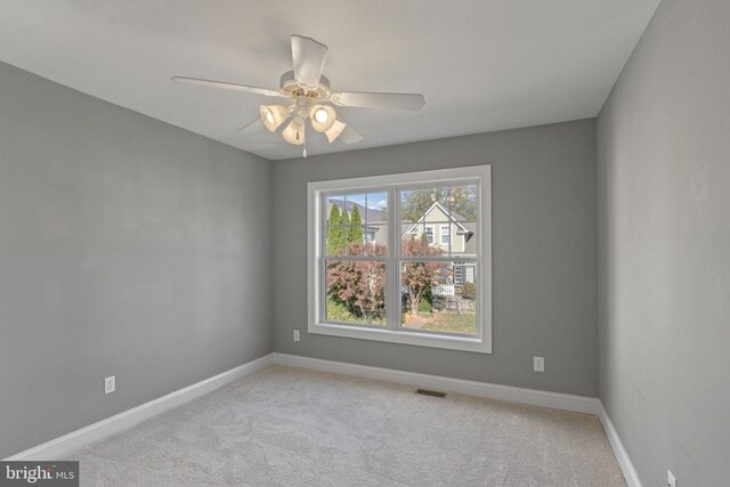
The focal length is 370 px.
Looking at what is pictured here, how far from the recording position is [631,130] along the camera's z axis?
211 centimetres

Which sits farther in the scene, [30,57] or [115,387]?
[115,387]

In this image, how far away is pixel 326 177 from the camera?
164 inches

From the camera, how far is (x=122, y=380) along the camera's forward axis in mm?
2844

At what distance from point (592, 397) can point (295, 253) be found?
124 inches

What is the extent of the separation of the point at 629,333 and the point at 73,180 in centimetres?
367

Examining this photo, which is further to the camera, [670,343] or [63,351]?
[63,351]

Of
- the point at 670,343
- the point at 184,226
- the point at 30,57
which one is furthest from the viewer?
the point at 184,226

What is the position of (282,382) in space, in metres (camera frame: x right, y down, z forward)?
(-0.83, 1.40, 3.77)

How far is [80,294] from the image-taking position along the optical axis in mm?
2580

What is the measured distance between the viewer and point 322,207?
14.3 feet

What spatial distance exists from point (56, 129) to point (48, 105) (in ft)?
0.49

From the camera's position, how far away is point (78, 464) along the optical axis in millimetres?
2330

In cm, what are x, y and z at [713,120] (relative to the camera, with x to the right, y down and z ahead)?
(114, -40, 122)

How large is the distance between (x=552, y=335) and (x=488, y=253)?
87 cm

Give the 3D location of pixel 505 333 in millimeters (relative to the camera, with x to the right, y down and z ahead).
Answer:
(1260, 806, 3354)

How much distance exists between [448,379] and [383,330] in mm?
804

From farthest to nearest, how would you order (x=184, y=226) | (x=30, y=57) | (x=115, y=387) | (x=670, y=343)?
(x=184, y=226) → (x=115, y=387) → (x=30, y=57) → (x=670, y=343)

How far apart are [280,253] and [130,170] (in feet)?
6.07

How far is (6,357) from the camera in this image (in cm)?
221

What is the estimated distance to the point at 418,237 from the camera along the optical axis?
3.86 meters

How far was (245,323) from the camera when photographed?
407 centimetres
